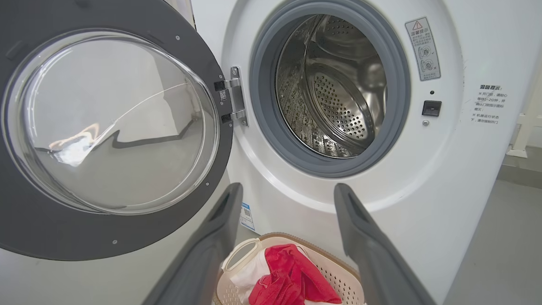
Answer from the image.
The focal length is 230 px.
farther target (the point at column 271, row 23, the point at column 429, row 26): the point at column 271, row 23
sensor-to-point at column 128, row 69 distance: 15.1 inches
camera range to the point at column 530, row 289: 18.8 inches
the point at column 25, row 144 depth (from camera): 12.9 inches
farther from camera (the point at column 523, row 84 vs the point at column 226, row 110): the point at column 226, row 110
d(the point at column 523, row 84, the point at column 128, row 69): 21.1 inches
